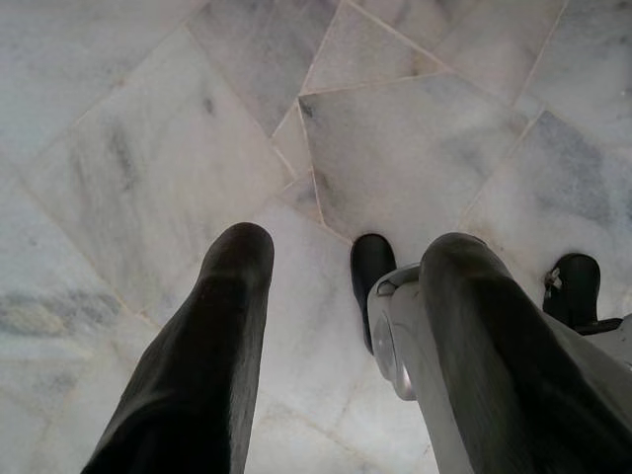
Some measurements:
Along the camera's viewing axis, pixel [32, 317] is 27.1 inches out.
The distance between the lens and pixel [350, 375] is 25.5 inches.
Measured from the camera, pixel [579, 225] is 24.4 inches away.
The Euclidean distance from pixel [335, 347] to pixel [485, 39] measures 21.2 inches.
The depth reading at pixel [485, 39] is 24.4 inches.
